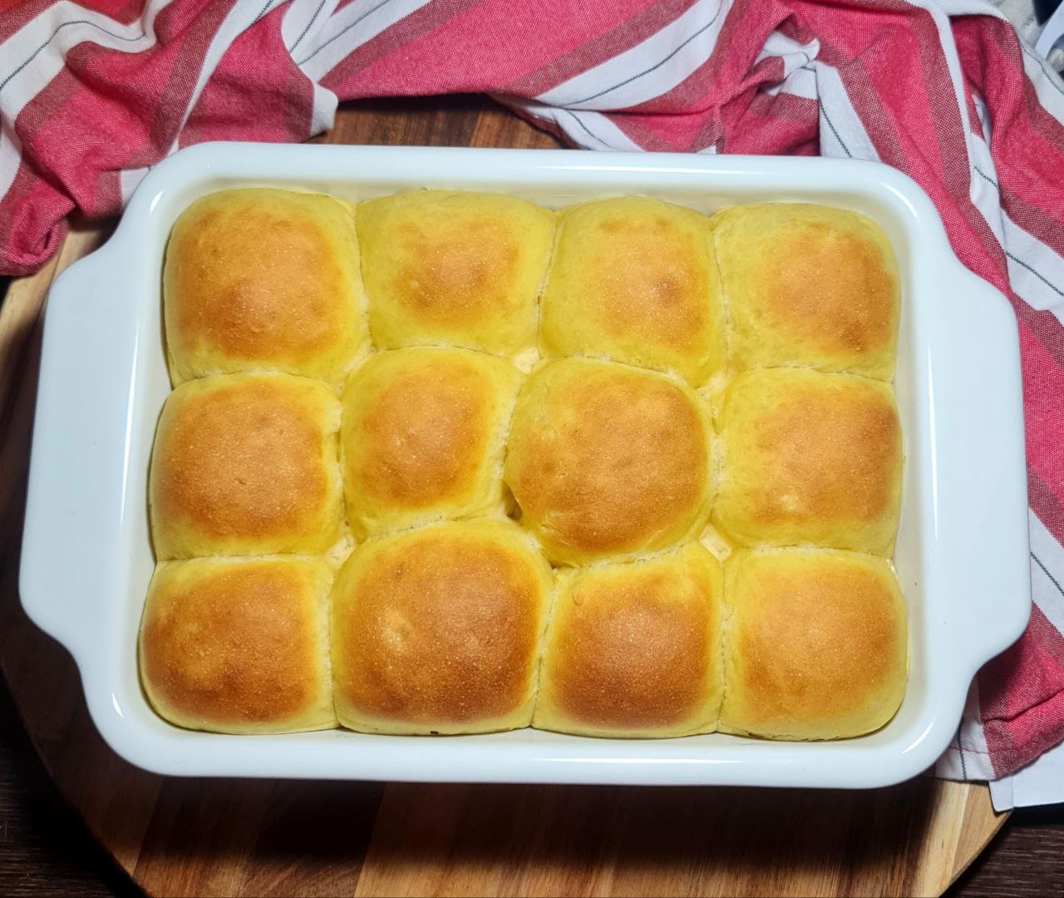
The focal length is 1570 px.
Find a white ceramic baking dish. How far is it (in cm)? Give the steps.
Position in the image: (930, 539)
Edges: (36, 456), (1019, 479)
Size in pixels = sqrt((1019 - 36)^2 + (479 - 456)^2) = 983 px
Actual size: about 36.5 cm
Depth = focal length * actual size / size in pixels = 1570 * 36.5 / 983 = 58.3 cm
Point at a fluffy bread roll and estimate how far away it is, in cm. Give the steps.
Position in the image: (440, 629)
Edges: (338, 716), (534, 548)
Size in pixels = sqrt((534 - 338)^2 + (716 - 548)^2) = 258 px
Actual size: about 9.3 cm
Depth = focal length * actual size / size in pixels = 1570 * 9.3 / 258 = 56.6 cm
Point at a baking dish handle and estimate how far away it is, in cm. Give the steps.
Position in the image: (80, 456)
Edges: (83, 676), (96, 251)
Size in pixels = sqrt((96 - 83)^2 + (676 - 251)^2) = 425 px
Actual size: about 15.7 cm
Depth = focal length * actual size / size in pixels = 1570 * 15.7 / 425 = 58.0 cm
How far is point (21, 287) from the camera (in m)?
0.673
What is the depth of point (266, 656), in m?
0.571
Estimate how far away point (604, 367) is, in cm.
58.1
